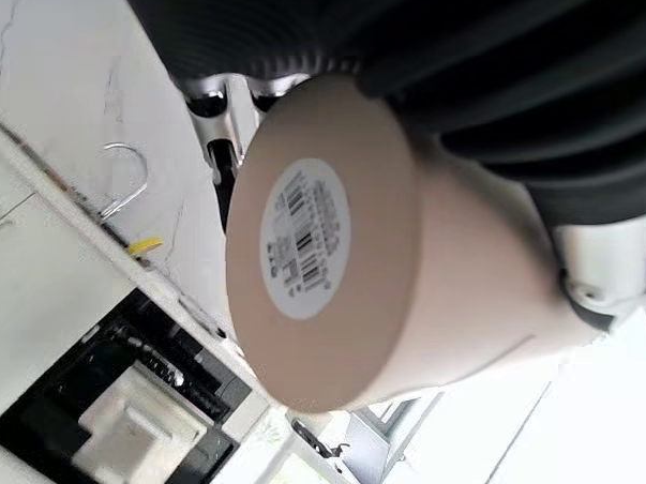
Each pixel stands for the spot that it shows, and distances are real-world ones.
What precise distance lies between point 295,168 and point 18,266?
1.272 m

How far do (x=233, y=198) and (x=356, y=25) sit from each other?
0.068 m

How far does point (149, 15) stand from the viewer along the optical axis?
0.076 m

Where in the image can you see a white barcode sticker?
(309, 238)

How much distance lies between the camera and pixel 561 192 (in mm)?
65

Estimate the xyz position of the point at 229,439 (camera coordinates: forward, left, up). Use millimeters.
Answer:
(1127, 325, -687)

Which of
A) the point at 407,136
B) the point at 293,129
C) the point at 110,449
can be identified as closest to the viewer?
the point at 407,136

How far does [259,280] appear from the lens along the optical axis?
9.7cm

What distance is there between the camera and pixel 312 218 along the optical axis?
0.081 meters

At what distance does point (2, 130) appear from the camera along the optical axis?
107.1 cm

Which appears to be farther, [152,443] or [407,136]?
[152,443]

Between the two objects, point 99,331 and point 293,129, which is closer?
point 293,129

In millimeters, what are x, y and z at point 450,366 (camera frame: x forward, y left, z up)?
(75, -29, -29)

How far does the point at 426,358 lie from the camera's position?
2.76 inches

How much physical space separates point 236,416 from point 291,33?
129.1cm

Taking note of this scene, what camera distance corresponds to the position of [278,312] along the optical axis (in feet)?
0.292

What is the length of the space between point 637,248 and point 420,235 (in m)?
0.047

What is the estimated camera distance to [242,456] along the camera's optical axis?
3.782 feet
